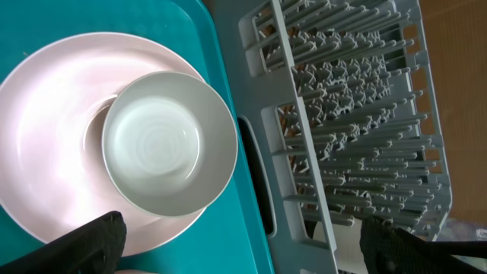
- teleop check: sideways distance from claw to the round plate @ (59, 90)?
- Left 14.3 centimeters
- how far till the fingertips are even with the round plate @ (59, 90)
- 11.6 centimeters
- From the gripper's perspective, how far above or below its aim is the round plate @ (59, 90)?
- Up 2.2 centimeters
